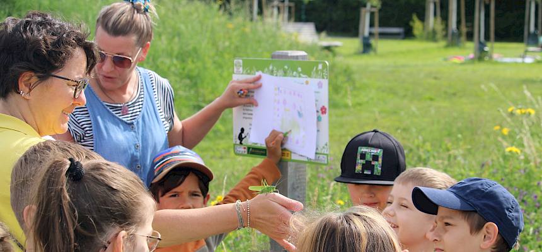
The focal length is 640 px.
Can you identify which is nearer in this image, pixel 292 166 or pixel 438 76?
pixel 292 166

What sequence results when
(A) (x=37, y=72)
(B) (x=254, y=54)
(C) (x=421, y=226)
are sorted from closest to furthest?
(A) (x=37, y=72) < (C) (x=421, y=226) < (B) (x=254, y=54)

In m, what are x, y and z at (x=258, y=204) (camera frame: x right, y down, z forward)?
(-0.05, 0.31, 2.50)

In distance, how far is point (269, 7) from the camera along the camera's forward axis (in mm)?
14984

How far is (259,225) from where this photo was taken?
2.53 m

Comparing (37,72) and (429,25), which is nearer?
(37,72)

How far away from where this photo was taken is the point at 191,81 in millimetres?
8445

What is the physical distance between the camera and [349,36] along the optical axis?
35312 millimetres

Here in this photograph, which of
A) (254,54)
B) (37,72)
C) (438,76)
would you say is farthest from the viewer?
(438,76)

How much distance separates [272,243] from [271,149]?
1.87 ft

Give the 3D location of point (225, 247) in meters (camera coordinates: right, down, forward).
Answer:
(-0.29, 0.80, 4.20)

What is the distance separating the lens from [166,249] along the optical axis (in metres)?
2.99

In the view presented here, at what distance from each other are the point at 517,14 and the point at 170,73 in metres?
27.5

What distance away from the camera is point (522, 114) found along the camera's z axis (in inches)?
213

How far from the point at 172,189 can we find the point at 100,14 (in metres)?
0.93

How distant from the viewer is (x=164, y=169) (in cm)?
299

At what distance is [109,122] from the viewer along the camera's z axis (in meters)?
3.06

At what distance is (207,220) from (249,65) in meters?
1.08

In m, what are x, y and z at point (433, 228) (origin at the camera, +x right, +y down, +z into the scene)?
(0.67, 0.43, 2.65)

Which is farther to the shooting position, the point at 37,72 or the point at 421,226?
the point at 421,226

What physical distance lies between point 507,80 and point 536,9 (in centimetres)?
2171

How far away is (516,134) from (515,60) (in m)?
11.8

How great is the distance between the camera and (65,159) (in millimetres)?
1814
